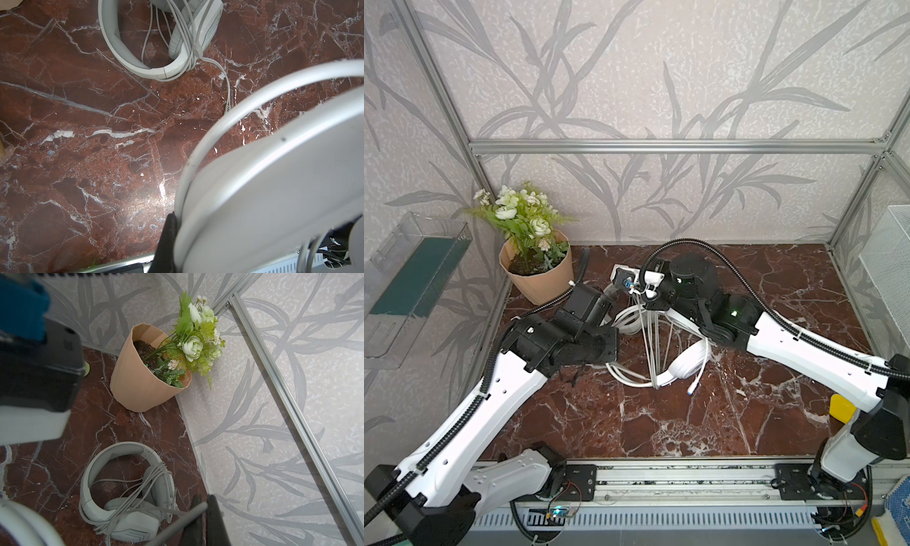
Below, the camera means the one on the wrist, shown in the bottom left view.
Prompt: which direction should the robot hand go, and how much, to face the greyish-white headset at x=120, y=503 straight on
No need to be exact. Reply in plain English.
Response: To face the greyish-white headset at x=120, y=503 head-on, the hand should translate 15 centimeters to the left and 19 centimeters down.

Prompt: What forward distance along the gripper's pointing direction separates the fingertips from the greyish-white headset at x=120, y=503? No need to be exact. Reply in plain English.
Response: Along the tool axis, the greyish-white headset at x=120, y=503 sits beyond the tool tip by 13 centimeters.

